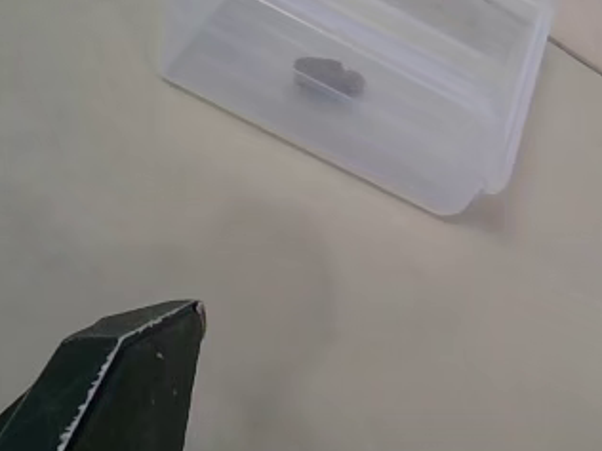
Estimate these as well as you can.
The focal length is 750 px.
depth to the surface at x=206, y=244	19 cm.
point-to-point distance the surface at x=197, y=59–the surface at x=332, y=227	6 cm.
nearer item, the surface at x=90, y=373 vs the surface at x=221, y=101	The surface at x=90, y=373.
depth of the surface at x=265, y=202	21 cm.
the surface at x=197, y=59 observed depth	22 cm.
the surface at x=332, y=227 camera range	21 cm.
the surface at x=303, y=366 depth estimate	18 cm.
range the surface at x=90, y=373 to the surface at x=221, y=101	16 cm.
